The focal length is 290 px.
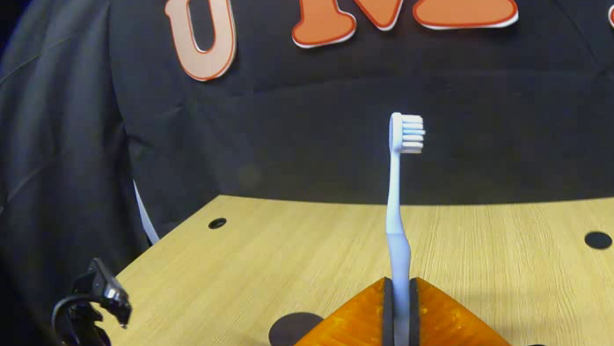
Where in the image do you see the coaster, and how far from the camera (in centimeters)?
(290, 329), 34.6 centimeters

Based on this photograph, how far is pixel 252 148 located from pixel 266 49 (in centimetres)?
26.0

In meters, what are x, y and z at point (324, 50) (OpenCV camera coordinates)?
(0.017, -0.227, 0.430)

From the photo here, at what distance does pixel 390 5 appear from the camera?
13.13 inches

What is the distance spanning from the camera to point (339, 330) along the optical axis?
0.094 m

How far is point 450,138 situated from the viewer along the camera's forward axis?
0.417m

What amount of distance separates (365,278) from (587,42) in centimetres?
53.7

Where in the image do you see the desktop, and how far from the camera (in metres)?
(535, 278), 0.272 metres

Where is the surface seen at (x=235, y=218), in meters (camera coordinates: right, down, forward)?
(-0.189, 0.130, 0.703)

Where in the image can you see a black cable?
[54,314]

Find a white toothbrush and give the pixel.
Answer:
[398, 224]

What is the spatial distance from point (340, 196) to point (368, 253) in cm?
18.9

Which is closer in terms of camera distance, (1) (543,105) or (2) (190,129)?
(1) (543,105)

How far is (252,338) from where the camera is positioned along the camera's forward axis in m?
0.343

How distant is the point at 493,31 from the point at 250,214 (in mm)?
671

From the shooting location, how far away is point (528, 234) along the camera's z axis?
0.352 meters

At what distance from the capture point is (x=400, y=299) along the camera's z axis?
12.1 cm

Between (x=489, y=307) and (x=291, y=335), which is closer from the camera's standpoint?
(x=489, y=307)

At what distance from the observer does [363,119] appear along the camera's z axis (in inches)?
18.62

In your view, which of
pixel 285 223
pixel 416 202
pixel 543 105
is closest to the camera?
pixel 543 105

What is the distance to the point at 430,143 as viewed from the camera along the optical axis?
0.439 metres
